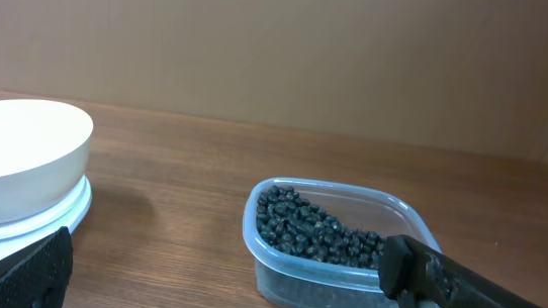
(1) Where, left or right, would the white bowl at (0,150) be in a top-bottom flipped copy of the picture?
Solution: Left
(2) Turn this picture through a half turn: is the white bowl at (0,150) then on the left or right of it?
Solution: Right
